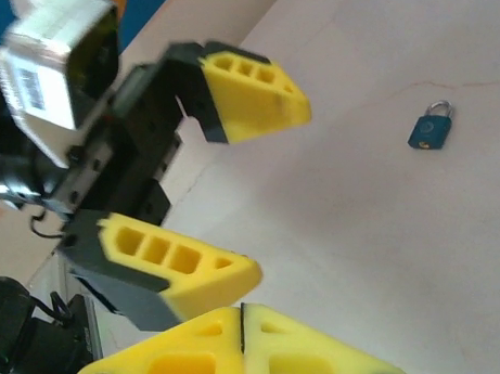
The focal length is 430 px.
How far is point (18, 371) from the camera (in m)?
0.438
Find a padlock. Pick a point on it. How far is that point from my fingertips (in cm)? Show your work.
Where the fingertips would meet: at (243, 329), depth ≈ 9.4 cm
Padlock: at (428, 136), depth ≈ 31.4 cm
Ahead = object depth - fingertip depth = 31.4 - 9.4 = 22.0 cm
Right of the fingertips ≈ 14.0 cm
Down from the fingertips ≈ -6.4 cm
Straight-line distance = sqrt(ahead^2 + right^2 + down^2) = sqrt(22.0^2 + 14.0^2 + (-6.4)^2) = 26.9 cm
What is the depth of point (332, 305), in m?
0.299
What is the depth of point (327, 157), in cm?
39.4
